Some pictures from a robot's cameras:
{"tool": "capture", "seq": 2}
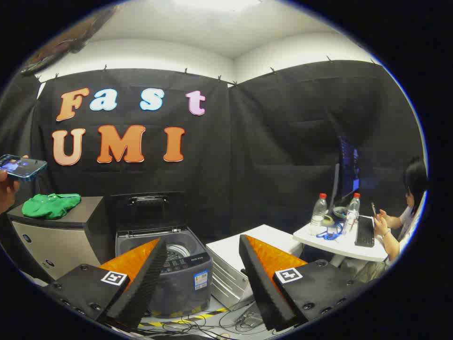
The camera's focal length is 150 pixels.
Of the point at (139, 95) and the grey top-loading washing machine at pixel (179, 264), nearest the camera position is the grey top-loading washing machine at pixel (179, 264).
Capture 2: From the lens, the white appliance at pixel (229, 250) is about 739 mm away.
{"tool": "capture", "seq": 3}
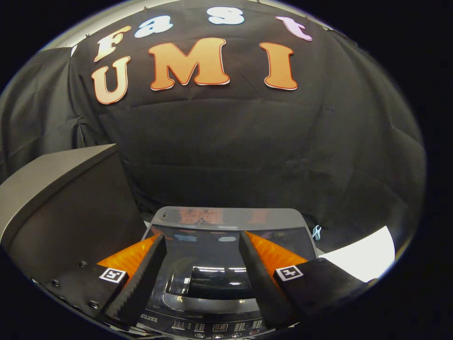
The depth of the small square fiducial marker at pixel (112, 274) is 51 mm.
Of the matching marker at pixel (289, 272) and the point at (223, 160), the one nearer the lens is the matching marker at pixel (289, 272).
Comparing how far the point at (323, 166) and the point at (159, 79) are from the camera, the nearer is the point at (159, 79).
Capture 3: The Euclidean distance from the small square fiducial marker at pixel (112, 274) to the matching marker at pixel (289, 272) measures 108 mm.
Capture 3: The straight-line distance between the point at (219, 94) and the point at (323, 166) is 695 mm.
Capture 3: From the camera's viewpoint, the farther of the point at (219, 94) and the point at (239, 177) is the point at (239, 177).
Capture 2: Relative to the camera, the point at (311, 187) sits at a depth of 1120 mm.
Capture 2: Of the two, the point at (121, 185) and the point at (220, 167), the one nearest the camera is the point at (121, 185).
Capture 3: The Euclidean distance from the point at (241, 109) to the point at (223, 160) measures 298 mm.
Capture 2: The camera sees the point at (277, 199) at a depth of 1309 mm.
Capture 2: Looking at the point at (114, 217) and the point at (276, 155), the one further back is the point at (276, 155).
